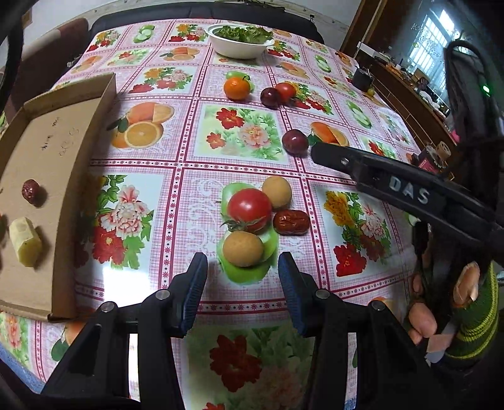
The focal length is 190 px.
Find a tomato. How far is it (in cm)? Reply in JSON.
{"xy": [249, 208], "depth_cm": 13.4}
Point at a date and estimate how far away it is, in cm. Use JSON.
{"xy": [287, 221], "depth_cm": 14.7}
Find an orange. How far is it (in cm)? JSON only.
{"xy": [237, 89], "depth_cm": 22.0}
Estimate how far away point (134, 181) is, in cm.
15.4
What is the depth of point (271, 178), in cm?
16.1
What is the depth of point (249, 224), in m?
0.134
